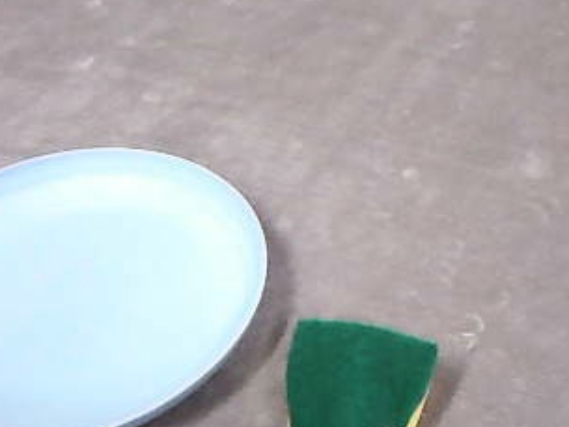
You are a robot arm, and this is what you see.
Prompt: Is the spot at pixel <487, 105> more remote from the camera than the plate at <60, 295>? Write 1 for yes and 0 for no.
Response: 1

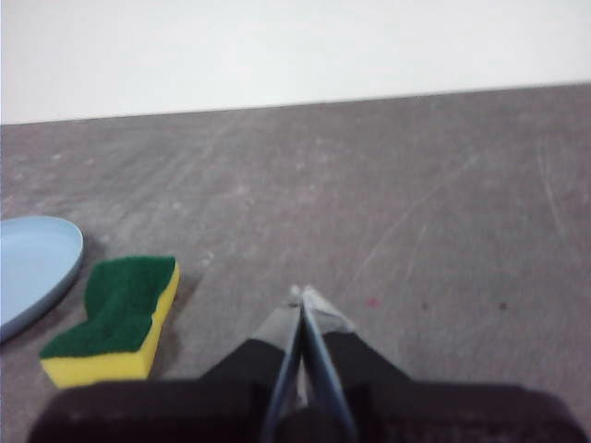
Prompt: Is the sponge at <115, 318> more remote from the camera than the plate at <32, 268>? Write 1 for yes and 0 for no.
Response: 0

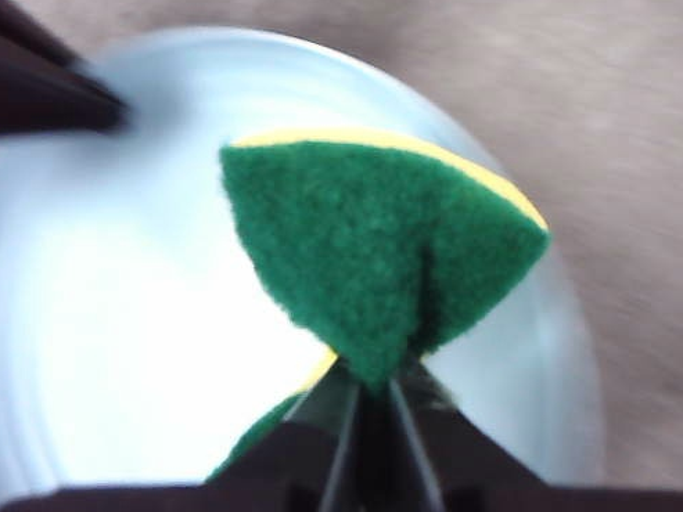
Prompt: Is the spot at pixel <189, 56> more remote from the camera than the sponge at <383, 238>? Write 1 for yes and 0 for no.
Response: 1

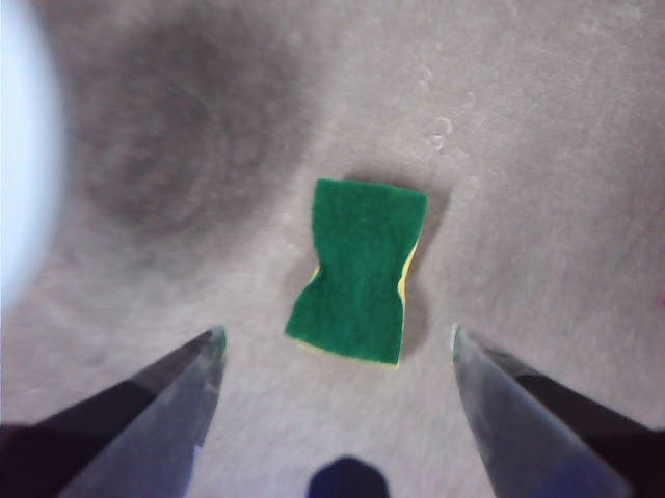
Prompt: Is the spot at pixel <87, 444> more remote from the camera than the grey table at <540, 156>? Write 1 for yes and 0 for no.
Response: 0

